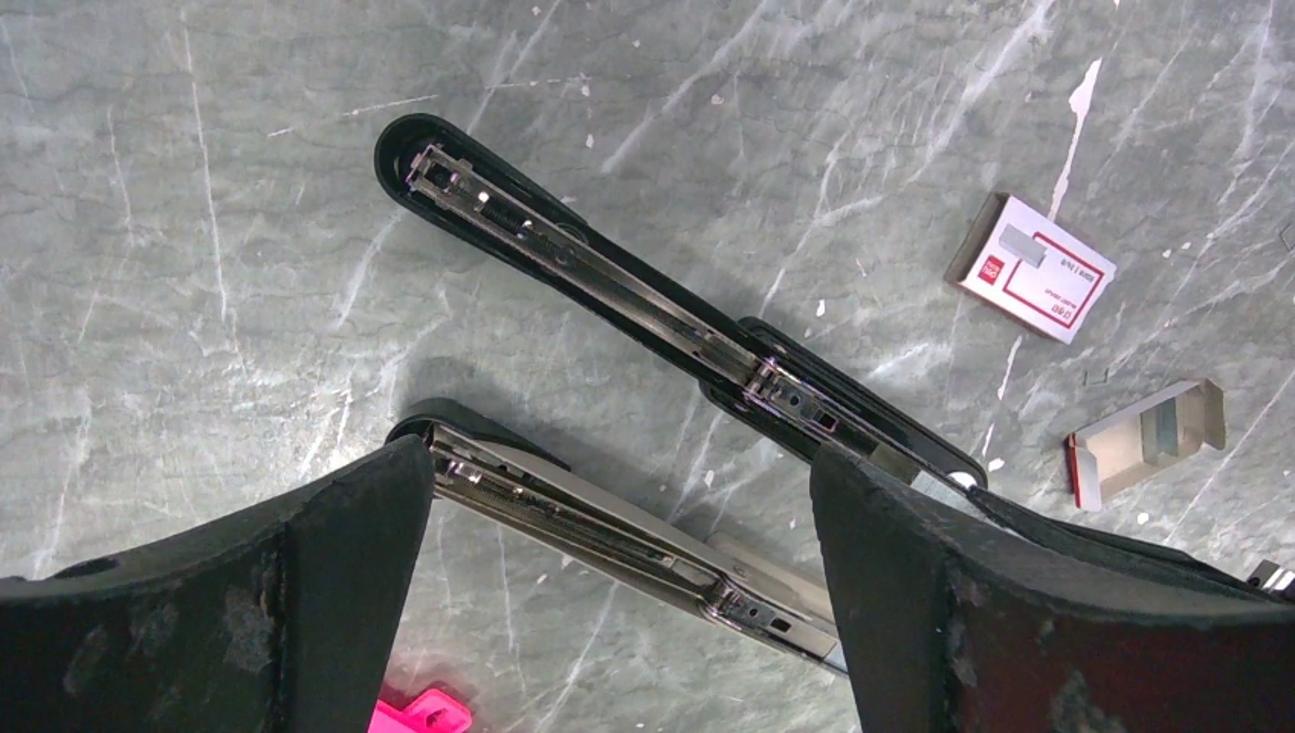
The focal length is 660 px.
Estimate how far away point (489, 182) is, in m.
0.20
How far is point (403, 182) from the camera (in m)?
0.19
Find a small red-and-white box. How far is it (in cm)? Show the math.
Position in the image: (1022, 263)
Opposite edges: (1008, 312), (1056, 227)
Apparent span = √((1056 − 1008)² + (312 − 227)²) = 98 px
Real span ≈ 3.8 cm
Distance = focal length × real span ÷ apparent span = 660 × 3.8 ÷ 98 = 25.6 cm
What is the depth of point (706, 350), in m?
0.23
